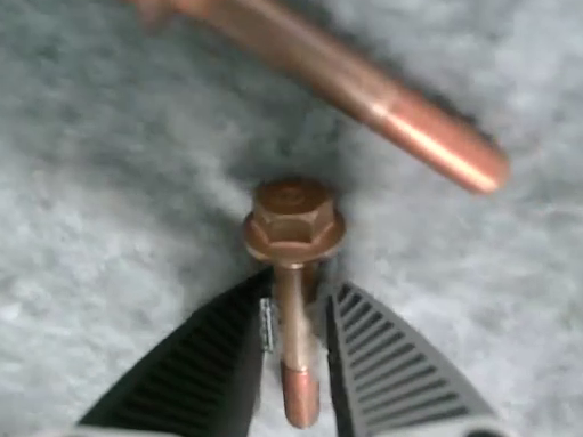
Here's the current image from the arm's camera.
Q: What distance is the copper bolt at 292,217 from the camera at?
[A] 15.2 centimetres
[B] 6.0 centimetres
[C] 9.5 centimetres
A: [C] 9.5 centimetres
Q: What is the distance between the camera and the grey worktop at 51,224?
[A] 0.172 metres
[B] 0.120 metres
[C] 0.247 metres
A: [B] 0.120 metres
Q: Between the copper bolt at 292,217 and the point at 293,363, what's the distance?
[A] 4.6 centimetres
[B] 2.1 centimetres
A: [A] 4.6 centimetres
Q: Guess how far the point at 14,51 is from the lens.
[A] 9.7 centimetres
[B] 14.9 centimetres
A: [A] 9.7 centimetres
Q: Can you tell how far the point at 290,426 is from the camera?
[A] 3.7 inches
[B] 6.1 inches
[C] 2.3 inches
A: [B] 6.1 inches
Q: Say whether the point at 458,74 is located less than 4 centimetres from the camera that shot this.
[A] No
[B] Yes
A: [A] No
